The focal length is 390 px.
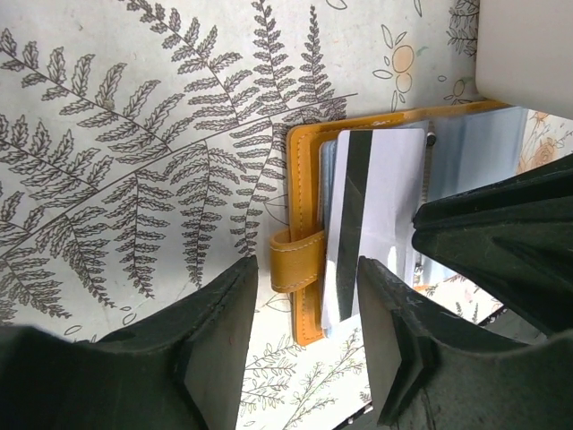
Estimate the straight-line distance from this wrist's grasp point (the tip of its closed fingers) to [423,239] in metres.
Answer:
0.054

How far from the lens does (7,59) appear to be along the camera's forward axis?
0.100m

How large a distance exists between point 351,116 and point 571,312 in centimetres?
12.1

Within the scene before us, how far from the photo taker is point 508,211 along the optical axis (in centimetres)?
14.6

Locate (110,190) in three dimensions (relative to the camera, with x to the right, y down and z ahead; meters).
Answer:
(-0.054, -0.008, 0.122)

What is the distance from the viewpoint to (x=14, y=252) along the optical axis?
0.375 ft

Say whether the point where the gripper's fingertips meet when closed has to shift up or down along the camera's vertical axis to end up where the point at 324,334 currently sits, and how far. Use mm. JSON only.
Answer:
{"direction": "down", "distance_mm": 39}

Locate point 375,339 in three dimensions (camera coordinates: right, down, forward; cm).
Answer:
(2.7, 3.7, 11.2)

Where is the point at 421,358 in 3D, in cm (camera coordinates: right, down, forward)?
(2.3, 2.5, 6.5)

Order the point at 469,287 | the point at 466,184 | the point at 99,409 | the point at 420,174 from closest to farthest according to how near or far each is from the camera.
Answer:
the point at 99,409 → the point at 420,174 → the point at 466,184 → the point at 469,287

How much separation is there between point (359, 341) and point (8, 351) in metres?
0.196

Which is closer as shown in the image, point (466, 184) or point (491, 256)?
point (491, 256)

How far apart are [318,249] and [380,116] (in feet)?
0.203

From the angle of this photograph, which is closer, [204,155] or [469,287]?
[204,155]

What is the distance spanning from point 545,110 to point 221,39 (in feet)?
0.448

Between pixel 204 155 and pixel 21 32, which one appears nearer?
pixel 21 32

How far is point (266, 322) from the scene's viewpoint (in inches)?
6.72

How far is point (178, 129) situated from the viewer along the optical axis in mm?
126

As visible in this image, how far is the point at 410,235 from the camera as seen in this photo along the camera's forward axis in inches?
7.43

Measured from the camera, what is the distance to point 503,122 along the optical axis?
196mm

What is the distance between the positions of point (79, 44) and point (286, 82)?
6.4 centimetres

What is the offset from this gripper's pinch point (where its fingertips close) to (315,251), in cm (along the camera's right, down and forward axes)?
(0.3, -0.5, 1.2)

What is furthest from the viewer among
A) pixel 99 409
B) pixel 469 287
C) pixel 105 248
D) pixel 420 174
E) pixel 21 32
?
pixel 469 287

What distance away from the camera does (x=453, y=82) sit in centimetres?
18.2

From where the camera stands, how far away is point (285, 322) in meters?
0.177

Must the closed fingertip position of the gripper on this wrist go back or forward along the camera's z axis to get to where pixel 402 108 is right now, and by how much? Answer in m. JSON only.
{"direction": "forward", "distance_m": 0.022}

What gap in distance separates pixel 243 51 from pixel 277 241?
73 millimetres
